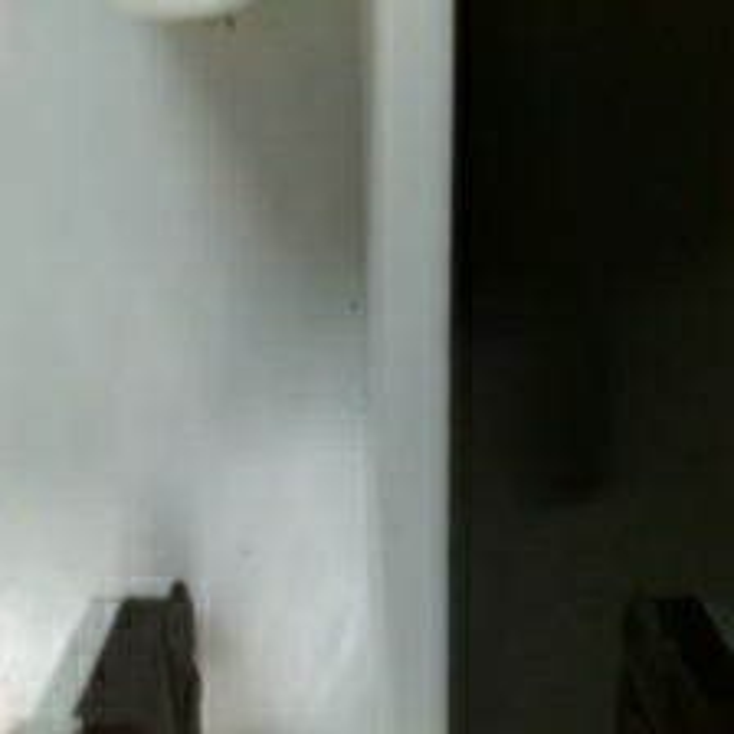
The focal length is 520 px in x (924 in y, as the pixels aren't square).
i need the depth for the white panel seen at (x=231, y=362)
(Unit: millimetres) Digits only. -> 82
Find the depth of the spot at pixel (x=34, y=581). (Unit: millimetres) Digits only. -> 83
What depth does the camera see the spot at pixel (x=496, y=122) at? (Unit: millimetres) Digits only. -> 74
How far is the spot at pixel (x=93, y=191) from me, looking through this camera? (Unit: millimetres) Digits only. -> 74
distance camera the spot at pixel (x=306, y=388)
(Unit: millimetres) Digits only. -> 85
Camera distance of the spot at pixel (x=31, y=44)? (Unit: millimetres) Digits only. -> 69
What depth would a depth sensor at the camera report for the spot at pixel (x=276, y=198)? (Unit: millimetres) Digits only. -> 77
